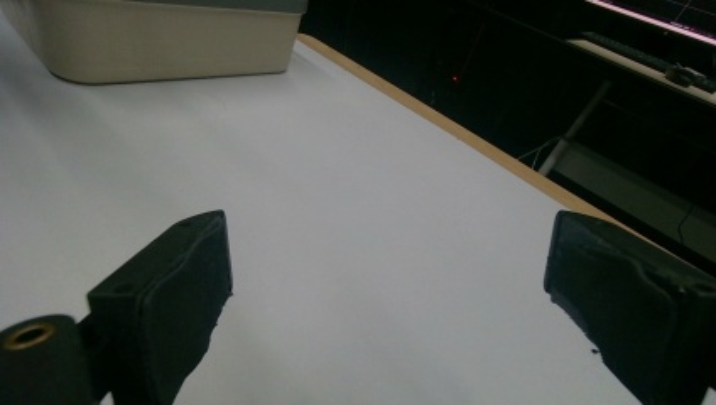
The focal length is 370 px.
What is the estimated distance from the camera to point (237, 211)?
9.84 inches

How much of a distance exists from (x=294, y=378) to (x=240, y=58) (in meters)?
0.346

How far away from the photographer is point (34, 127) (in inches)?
10.07

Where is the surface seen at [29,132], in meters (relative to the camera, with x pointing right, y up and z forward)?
(-0.226, 0.048, 0.251)

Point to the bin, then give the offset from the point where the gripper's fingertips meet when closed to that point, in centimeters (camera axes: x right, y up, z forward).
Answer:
[169, 37], offset (-18.0, 15.7, 22.1)

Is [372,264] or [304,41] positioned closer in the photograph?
[372,264]

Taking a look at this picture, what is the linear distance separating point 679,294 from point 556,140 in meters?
1.751

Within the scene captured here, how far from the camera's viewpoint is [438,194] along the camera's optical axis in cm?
34.2

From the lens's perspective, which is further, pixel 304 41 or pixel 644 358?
pixel 304 41

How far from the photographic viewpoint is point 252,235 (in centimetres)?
23.8

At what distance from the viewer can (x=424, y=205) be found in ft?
1.064

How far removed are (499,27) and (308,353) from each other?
1.150 m

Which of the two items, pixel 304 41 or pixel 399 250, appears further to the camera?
pixel 304 41

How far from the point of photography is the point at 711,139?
4.262 feet

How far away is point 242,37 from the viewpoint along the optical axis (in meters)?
0.386

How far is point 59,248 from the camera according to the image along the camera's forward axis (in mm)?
191

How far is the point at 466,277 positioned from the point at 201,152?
0.734 ft

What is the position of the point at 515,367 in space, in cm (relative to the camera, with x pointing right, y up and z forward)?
(9.5, -9.9, 21.8)
